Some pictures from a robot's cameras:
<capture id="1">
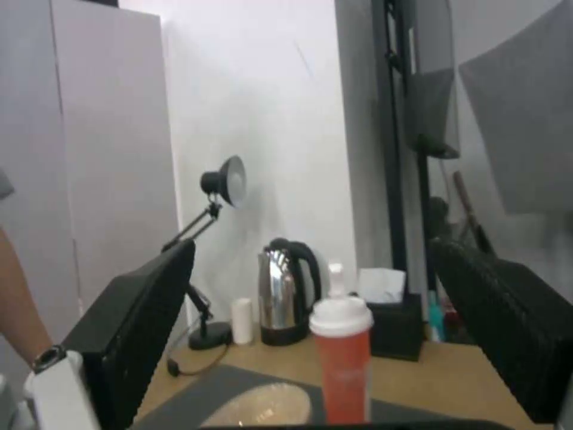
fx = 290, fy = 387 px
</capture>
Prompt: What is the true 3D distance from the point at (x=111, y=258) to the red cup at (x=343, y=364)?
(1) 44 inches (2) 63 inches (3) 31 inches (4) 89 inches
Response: 1

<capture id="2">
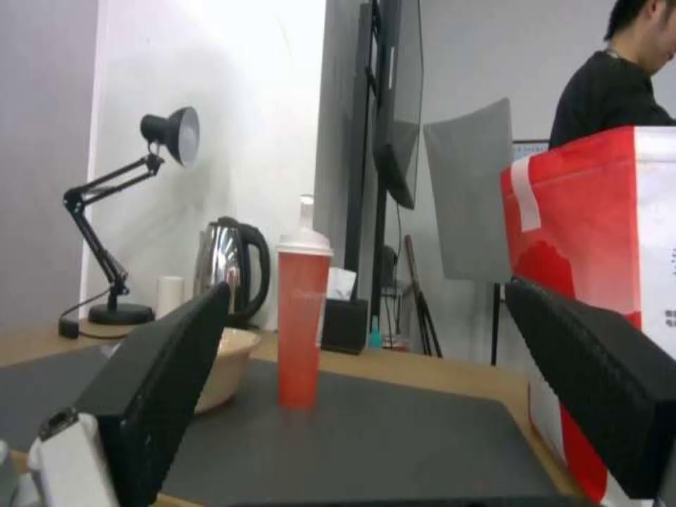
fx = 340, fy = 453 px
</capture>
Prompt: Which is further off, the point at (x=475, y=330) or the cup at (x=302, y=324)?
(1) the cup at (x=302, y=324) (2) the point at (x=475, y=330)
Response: 2

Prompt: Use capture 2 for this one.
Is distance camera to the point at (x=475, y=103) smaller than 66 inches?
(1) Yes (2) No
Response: 2

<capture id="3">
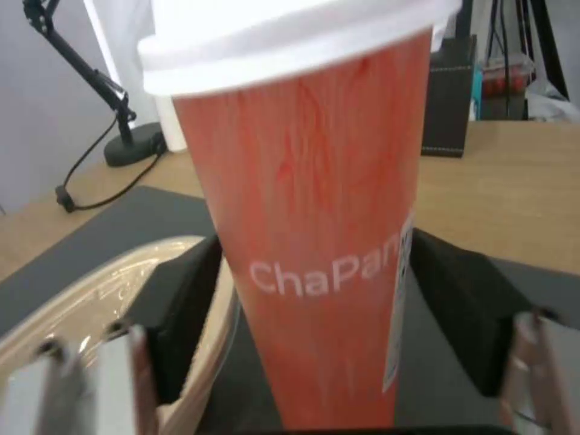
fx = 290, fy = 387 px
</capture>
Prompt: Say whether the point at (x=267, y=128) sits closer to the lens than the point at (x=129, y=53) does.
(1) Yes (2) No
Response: 1

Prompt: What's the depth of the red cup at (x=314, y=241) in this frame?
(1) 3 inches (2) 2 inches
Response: 1

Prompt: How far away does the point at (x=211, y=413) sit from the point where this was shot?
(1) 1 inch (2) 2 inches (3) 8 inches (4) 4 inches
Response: 3

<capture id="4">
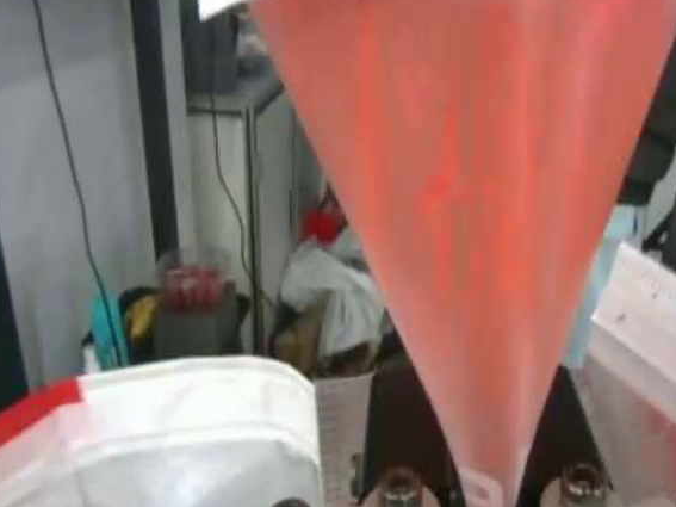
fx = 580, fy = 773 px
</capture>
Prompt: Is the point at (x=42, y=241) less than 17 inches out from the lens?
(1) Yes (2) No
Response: 2

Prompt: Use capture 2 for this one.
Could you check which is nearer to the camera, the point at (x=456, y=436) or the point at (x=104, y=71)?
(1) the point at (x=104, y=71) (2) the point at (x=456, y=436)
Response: 2

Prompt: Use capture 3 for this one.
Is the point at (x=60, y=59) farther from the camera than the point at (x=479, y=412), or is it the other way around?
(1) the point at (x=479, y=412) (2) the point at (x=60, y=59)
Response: 2

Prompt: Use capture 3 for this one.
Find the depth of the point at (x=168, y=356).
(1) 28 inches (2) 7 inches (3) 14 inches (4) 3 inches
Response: 4

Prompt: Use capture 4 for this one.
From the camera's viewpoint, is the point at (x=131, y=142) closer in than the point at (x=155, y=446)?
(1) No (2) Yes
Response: 1

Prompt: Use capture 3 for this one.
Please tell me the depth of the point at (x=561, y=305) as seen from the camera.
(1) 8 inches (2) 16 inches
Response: 1

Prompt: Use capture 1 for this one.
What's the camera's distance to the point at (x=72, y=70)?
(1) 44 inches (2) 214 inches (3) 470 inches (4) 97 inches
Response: 1

